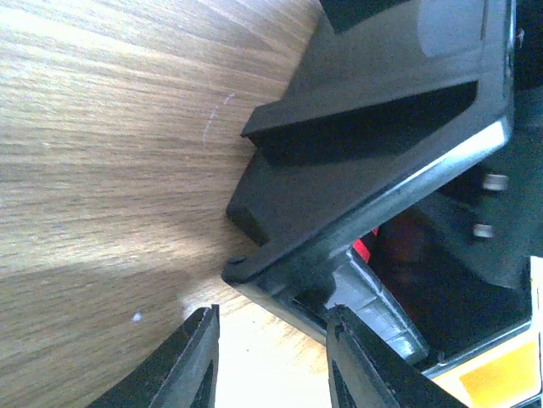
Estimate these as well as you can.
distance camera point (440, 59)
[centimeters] 7.8 centimeters
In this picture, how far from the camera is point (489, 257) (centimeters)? 10.8 centimeters
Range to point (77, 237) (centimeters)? 7.6 centimeters
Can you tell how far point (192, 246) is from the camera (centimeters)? 10.0 centimeters
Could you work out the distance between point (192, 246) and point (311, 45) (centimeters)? 10.8 centimeters
